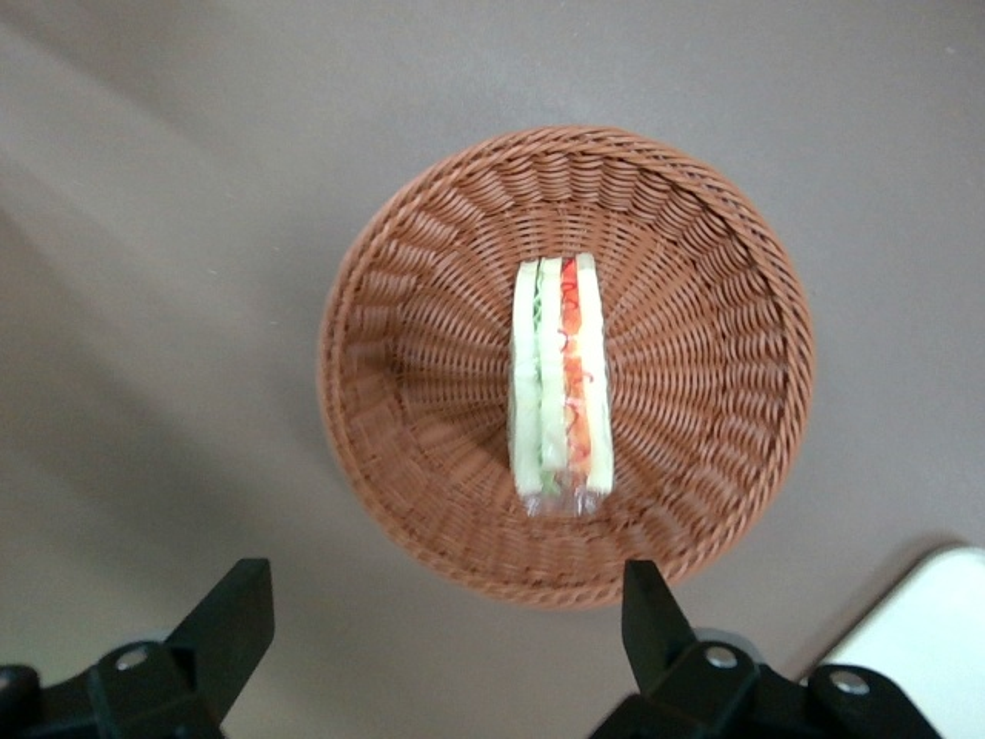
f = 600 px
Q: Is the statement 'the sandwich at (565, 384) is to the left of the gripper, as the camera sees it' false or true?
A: False.
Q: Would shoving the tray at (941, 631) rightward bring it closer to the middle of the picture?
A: No.
